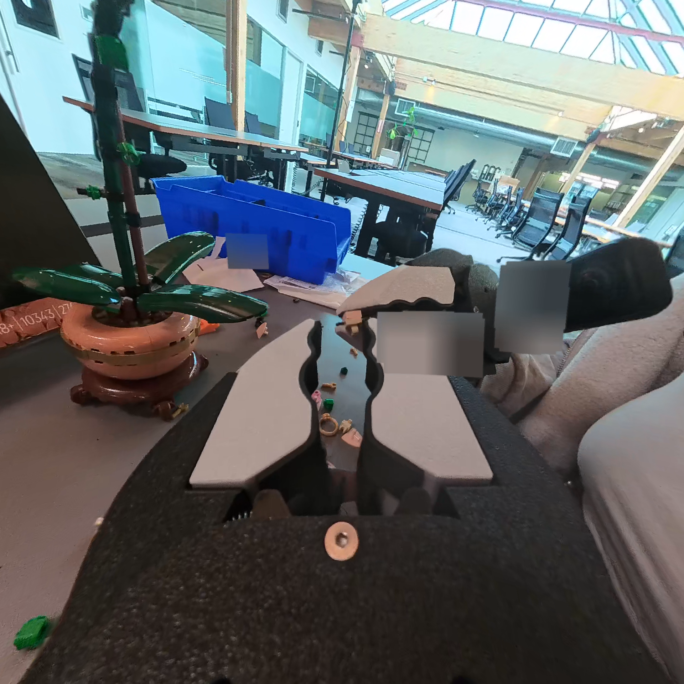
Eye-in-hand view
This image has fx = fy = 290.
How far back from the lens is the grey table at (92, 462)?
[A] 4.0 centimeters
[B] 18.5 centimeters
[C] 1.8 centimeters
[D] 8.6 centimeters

B

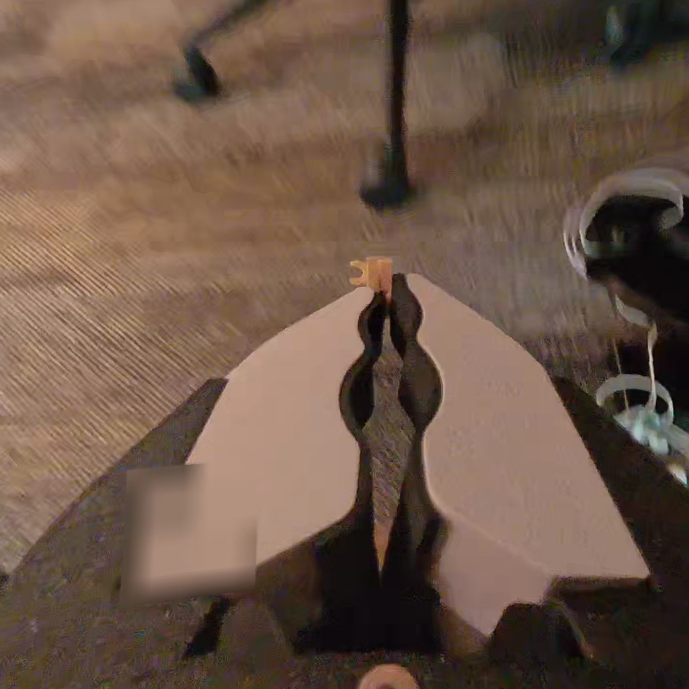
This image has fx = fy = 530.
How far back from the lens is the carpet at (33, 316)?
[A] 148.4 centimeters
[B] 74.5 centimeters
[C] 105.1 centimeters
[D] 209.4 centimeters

B

